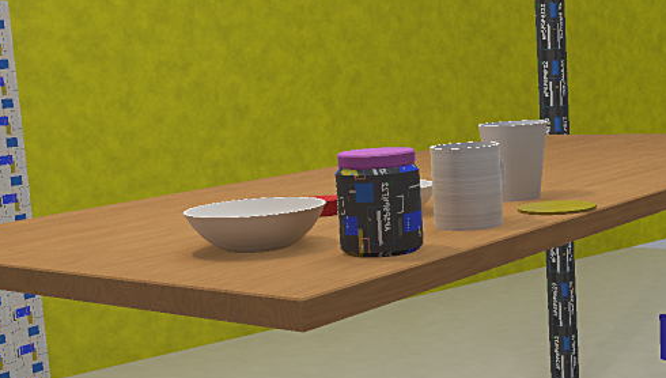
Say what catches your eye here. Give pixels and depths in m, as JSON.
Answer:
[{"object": "cup", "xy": [519, 155], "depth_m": 1.436}, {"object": "coaster", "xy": [556, 207], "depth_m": 1.344}, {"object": "mug", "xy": [468, 185], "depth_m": 1.233}, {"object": "bowl", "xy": [256, 227], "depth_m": 1.157}]

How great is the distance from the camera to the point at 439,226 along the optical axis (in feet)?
4.14

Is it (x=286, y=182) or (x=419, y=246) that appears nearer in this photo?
(x=419, y=246)

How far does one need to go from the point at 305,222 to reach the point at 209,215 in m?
0.14

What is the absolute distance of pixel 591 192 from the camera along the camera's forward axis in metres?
1.49

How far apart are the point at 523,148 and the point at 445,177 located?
0.23 m

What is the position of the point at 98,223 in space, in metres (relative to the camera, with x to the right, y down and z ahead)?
(-0.317, 0.047, 1.525)

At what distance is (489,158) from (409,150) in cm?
15.5

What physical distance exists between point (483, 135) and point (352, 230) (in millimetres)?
407

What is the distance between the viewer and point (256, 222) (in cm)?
115.3

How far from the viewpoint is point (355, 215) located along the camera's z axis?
1.11 metres

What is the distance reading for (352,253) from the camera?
1.12 metres

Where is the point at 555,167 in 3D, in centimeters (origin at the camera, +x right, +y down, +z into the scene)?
(37.1, -3.6, 182.8)

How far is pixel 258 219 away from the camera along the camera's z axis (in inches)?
45.34

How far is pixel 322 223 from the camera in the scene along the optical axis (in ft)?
4.51

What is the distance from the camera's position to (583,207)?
1327 millimetres

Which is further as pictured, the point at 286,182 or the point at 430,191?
the point at 286,182
